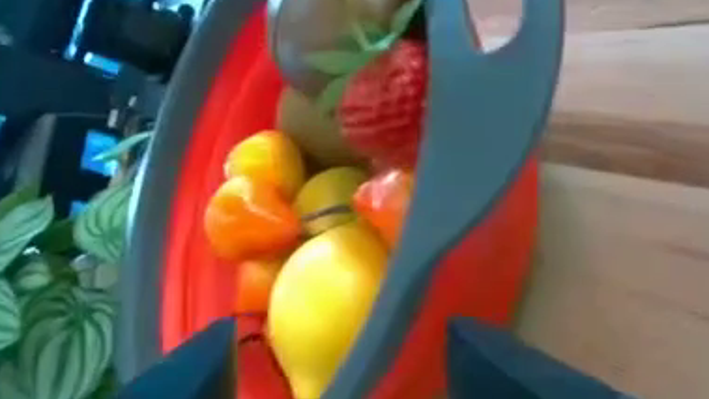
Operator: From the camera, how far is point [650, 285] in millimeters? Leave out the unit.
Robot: 169
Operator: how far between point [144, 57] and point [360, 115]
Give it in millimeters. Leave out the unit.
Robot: 381
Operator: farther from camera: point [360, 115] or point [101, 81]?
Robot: point [101, 81]
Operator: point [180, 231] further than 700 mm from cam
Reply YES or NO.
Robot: NO.
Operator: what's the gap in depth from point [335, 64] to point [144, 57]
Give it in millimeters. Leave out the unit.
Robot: 309
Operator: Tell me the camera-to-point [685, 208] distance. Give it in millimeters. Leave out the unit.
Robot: 168
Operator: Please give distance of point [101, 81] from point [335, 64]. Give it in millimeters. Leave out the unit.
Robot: 708
